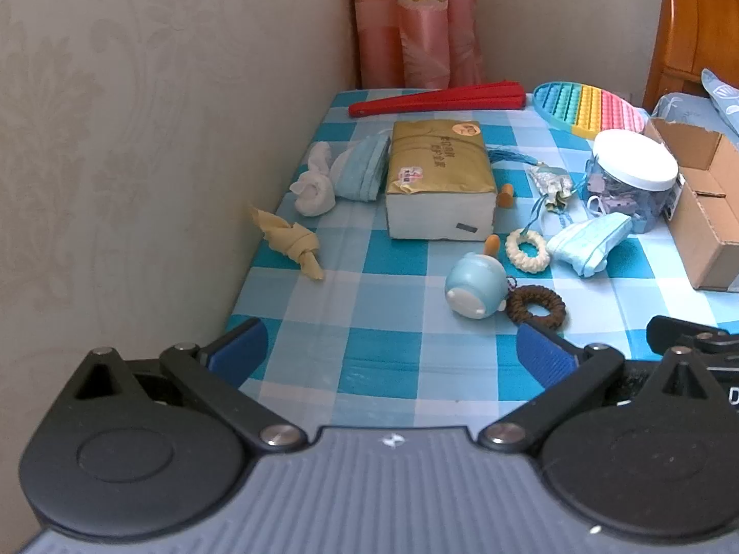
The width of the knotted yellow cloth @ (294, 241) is 3.3cm.
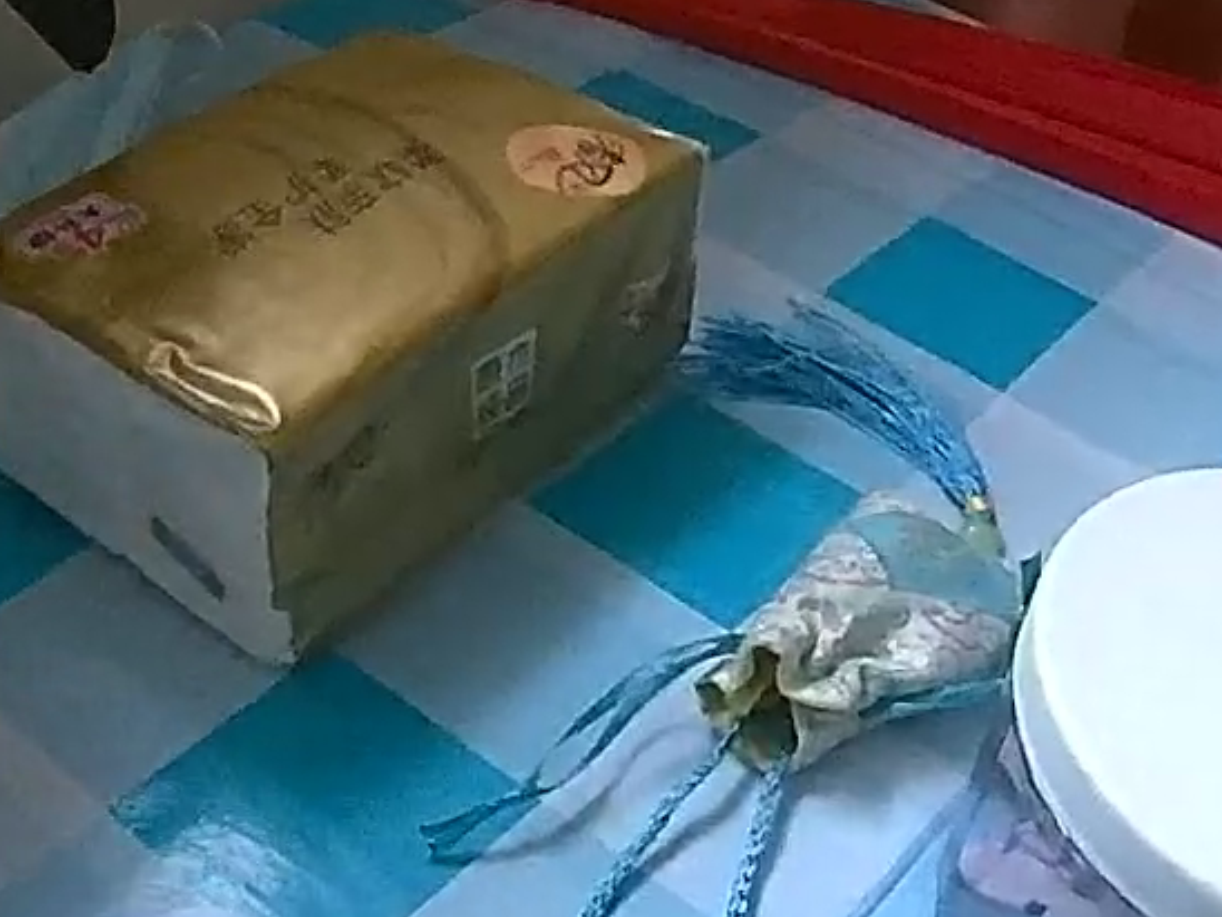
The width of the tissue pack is 14.7cm.
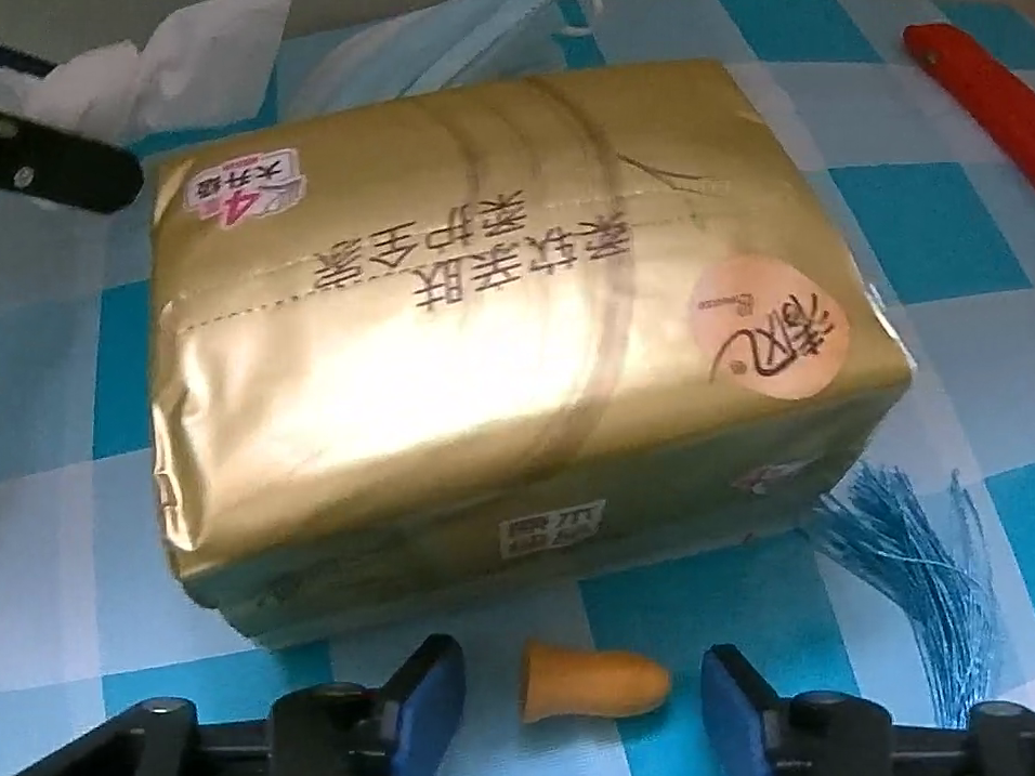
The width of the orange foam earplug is 1.4cm.
